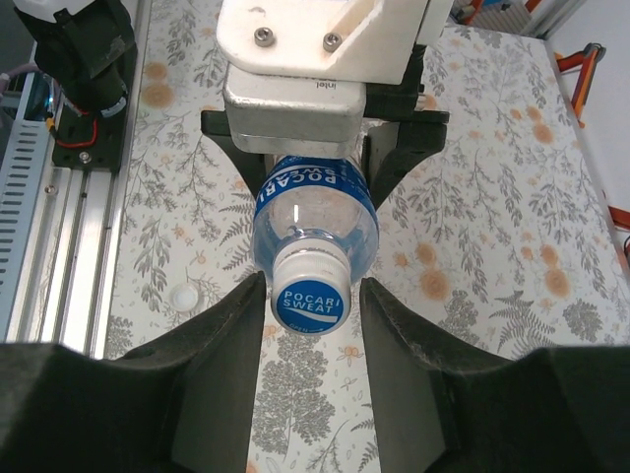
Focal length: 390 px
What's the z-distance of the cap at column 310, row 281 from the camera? 137mm
